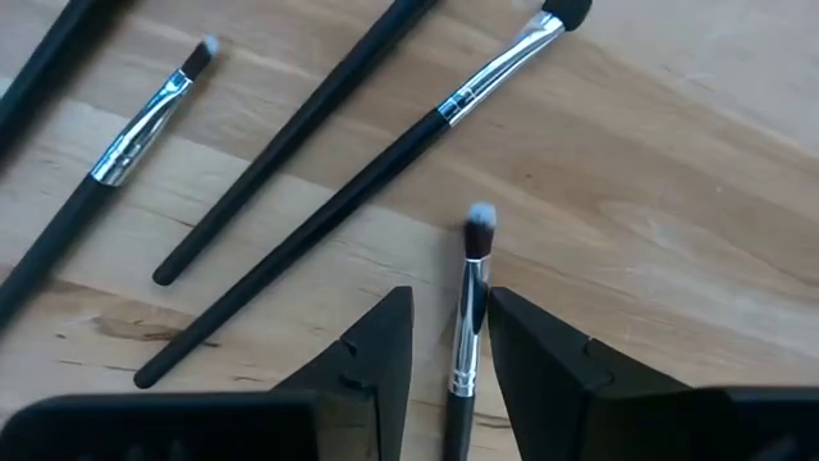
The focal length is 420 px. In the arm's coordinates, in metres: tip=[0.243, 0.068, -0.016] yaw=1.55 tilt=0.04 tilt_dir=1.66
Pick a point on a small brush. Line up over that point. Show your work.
Small brush: at (467, 301)
Spot straight below the gripper: (457, 300)
Error right in the picture: about 0.003 m
Error up in the picture: about 0.001 m
Picture right, in the arm's axes = (cos(yaw), sin(yaw)) = (cos(1.55), sin(1.55)) = (0.021, 1.000)
Picture up, in the arm's axes = (-sin(yaw), cos(yaw)) = (-1.000, 0.021)
Move = error right * picture right + error up * picture up = 0.003 * (0.021, 1.000) + 0.001 * (-1.000, 0.021) = (-0.001, 0.003) m
New position = tip + move = (0.243, 0.068) + (-0.001, 0.003) = (0.242, 0.071) m
Length of the move = sqrt((-0.001)^2 + 0.003^2) = 0.003 m
Already lined up (within 0.02 m)? 0.003 < 0.02, so yes
